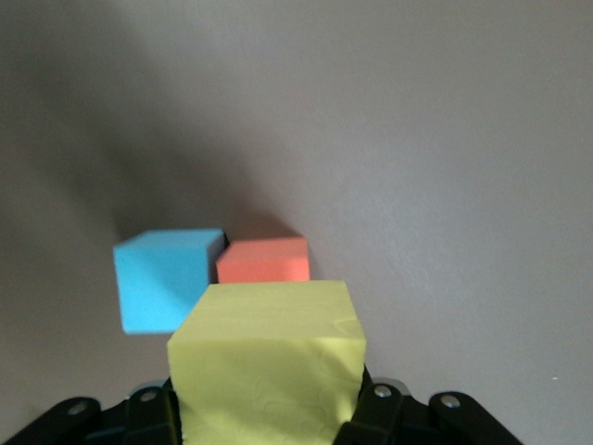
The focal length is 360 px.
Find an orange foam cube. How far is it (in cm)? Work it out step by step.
Location: (279, 259)
Opposite edges: (216, 262), (307, 258)
Size in pixels = √((307 − 216)² + (262 − 258)²) = 91 px
Real size ≈ 5.9 cm
Depth = focal length × real size ÷ size in pixels = 360 × 5.9 ÷ 91 = 23.3 cm
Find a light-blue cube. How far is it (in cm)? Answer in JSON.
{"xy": [165, 268], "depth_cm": 23.0}
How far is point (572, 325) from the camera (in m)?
0.304
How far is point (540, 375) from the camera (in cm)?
31.2
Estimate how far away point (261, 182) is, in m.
0.281
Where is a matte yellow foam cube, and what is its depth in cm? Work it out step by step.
Location: (266, 356)
Opposite edges: (170, 362), (363, 362)
Size in pixels = 363 − 170 = 193 px
Real size ≈ 6.3 cm
Depth = focal length × real size ÷ size in pixels = 360 × 6.3 ÷ 193 = 11.8 cm
